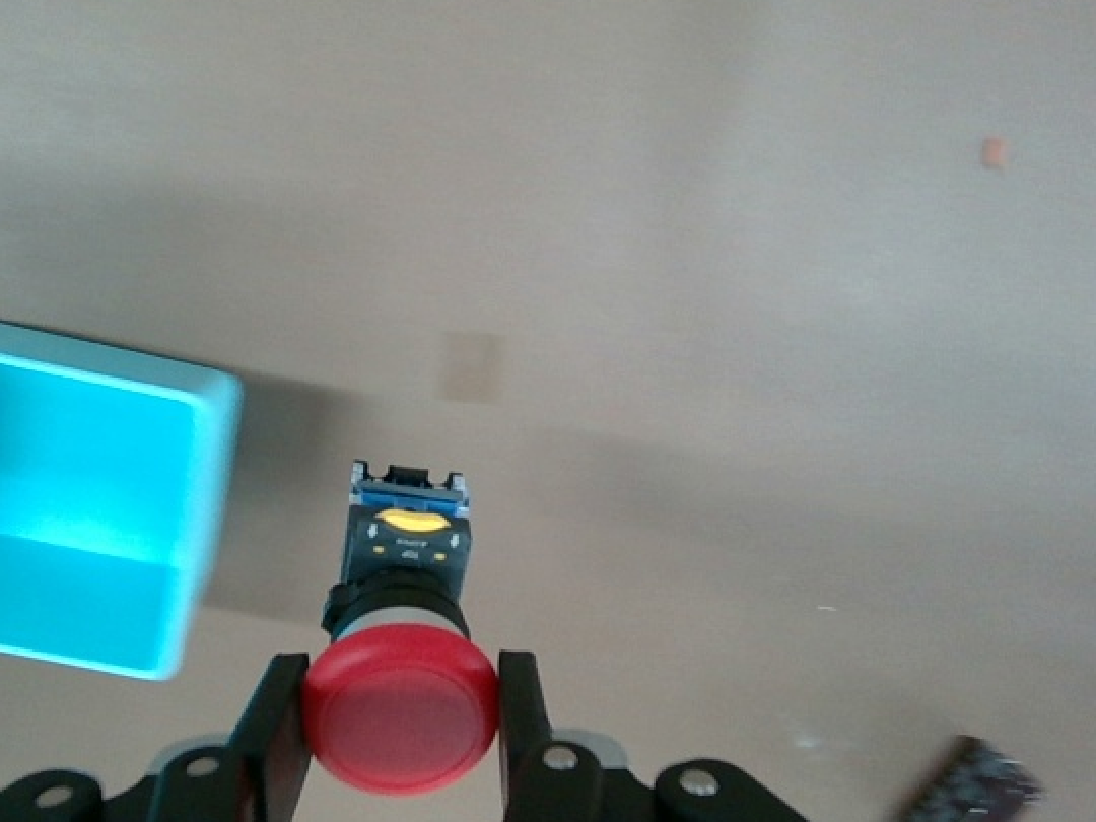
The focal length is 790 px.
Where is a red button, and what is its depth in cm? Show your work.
Position in the image: (398, 697)
Opposite edges: (303, 709), (496, 709)
Size in the image = 496 − 303 = 193 px
True size ≈ 3.4 cm
Depth = focal length × true size ÷ size in the image = 790 × 3.4 ÷ 193 = 13.9 cm
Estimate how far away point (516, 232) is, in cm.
31.4
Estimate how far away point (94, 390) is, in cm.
32.4
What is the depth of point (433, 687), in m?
0.137
